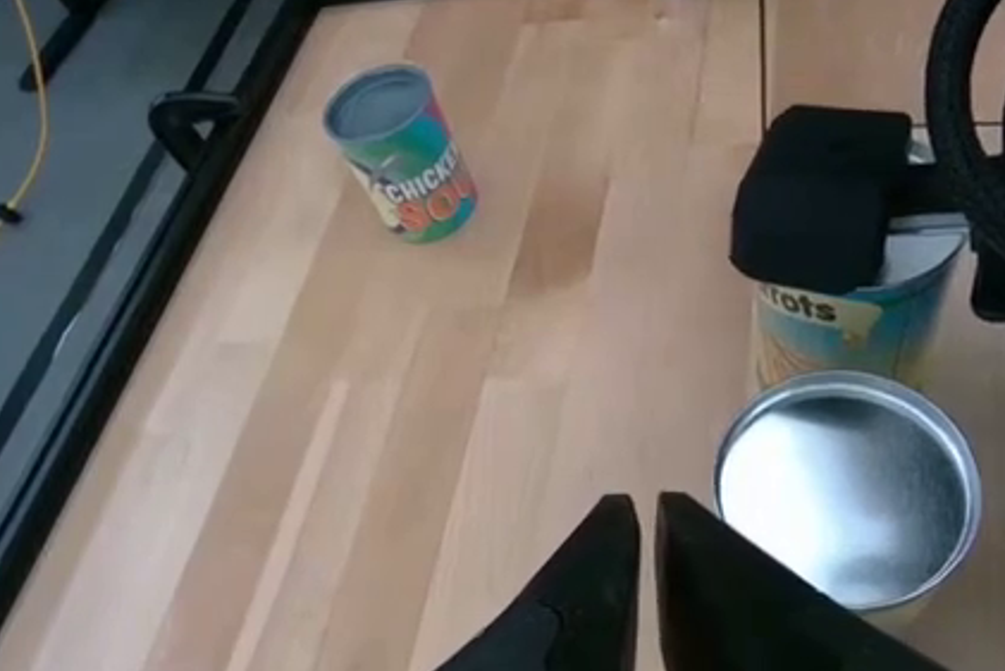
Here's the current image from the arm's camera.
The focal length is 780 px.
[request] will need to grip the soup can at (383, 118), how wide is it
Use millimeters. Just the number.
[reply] 61
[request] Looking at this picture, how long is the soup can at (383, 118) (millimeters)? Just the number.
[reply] 105
